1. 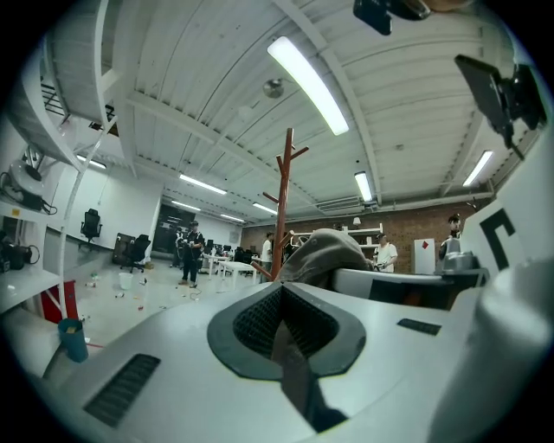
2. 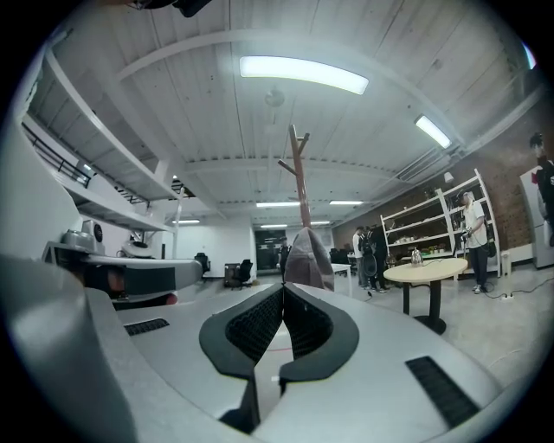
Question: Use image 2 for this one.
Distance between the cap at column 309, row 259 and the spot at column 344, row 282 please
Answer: Somewhere around 4.11 m.

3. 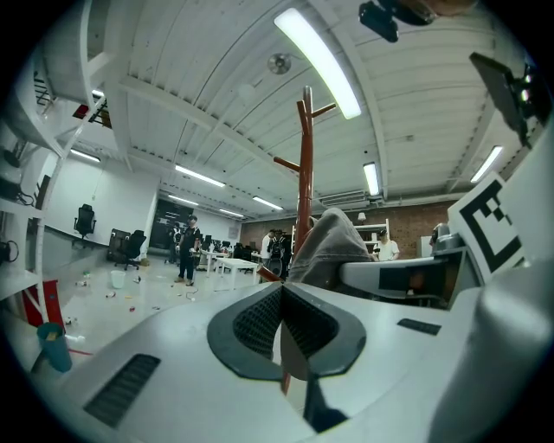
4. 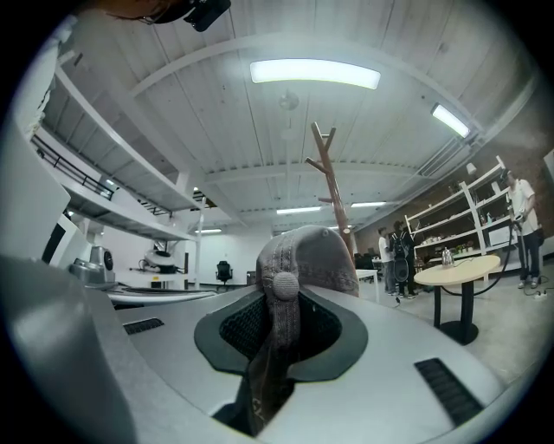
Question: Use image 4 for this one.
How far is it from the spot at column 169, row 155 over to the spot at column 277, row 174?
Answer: About 1.72 m apart.

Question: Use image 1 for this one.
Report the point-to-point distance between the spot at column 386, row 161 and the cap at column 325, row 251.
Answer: The distance is about 2.76 m.

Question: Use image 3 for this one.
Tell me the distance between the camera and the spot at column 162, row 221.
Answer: That's 3.88 m.

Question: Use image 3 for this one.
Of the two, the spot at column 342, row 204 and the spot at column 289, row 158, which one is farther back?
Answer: The spot at column 342, row 204.

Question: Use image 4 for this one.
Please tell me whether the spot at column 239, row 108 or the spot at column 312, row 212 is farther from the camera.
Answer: The spot at column 312, row 212 is further away.

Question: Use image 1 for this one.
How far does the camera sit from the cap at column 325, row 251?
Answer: Approximately 0.13 m.

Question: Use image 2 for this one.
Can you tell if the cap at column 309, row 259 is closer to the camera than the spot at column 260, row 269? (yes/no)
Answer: yes

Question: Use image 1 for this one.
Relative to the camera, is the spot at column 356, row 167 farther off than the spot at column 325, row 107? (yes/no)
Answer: yes

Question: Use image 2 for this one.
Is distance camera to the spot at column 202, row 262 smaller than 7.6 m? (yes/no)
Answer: yes

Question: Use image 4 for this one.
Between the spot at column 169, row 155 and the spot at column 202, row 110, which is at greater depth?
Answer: My answer is the spot at column 169, row 155.

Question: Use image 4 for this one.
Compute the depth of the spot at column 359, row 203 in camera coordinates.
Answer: It's about 3.17 m away.

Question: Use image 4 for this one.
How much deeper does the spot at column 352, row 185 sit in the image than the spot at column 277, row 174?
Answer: That's about 0.73 m.

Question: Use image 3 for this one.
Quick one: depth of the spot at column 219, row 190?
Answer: Approximately 3.84 m.

